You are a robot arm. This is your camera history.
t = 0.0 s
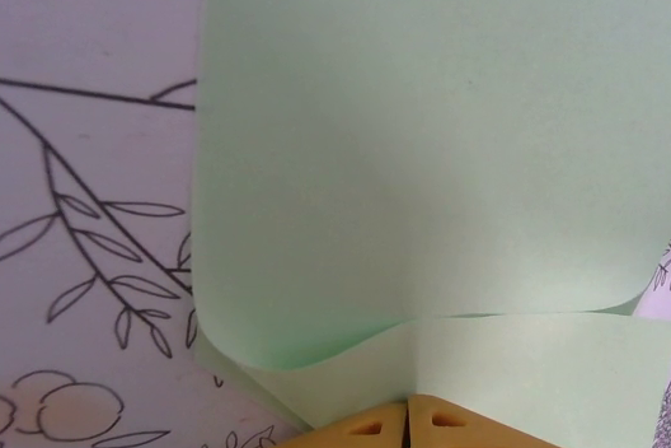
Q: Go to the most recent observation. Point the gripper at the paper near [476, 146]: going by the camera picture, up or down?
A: up
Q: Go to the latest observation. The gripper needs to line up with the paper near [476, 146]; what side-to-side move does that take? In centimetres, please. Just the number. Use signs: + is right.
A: +1.0
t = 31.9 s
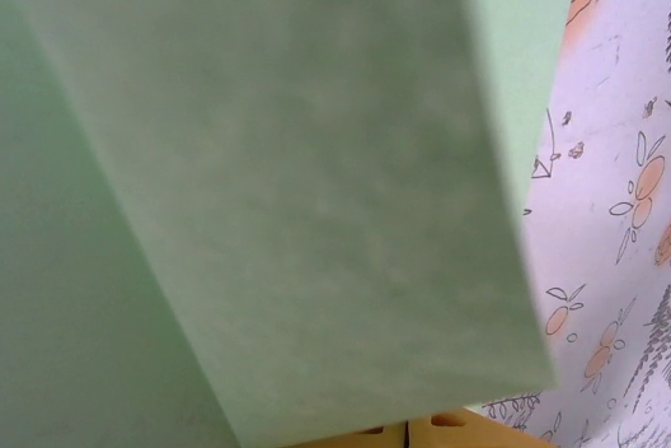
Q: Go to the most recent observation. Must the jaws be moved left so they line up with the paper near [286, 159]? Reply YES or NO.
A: YES
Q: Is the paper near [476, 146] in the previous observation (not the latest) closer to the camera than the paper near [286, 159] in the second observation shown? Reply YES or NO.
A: NO
